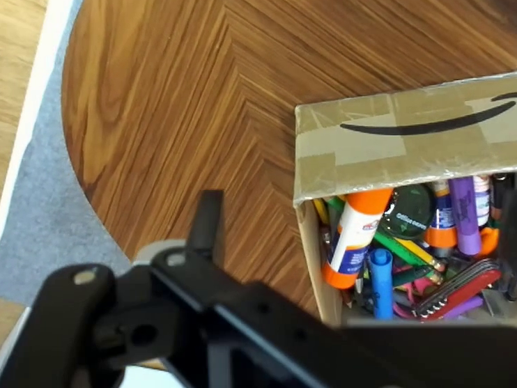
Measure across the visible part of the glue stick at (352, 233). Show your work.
Physical size: about 2.6 cm
Edge pixels: (337, 227), (371, 241)
Size in pixels = sqrt((371 - 337)^2 + (241 - 227)^2) = 37 px
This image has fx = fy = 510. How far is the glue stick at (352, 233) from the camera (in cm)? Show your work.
Depth = focal length * physical size / size in pixels = 510 * 2.6 / 37 = 35.8 cm
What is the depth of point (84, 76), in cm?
39.3
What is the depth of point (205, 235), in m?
0.129
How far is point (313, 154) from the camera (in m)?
0.350
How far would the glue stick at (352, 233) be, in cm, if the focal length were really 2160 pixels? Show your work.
Depth = focal length * physical size / size in pixels = 2160 * 2.6 / 37 = 151.8 cm
